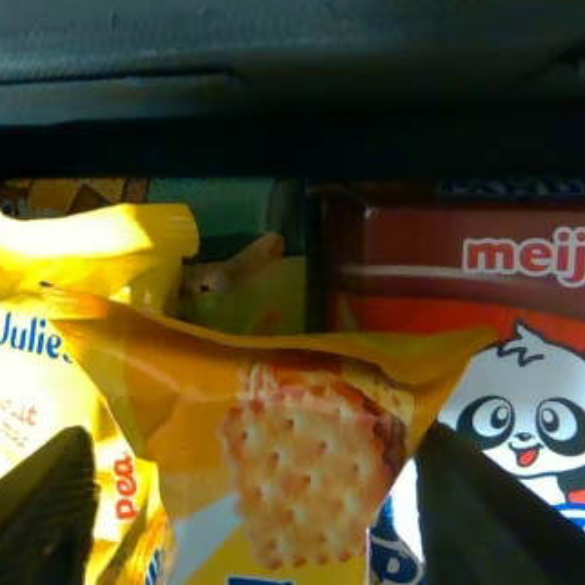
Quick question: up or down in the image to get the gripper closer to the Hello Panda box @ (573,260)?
up
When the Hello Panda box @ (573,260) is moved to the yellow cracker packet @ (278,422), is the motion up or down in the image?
down
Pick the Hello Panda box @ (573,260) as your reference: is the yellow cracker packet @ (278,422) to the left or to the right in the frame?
left
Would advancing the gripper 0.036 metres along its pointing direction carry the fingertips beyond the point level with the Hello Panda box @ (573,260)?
Yes
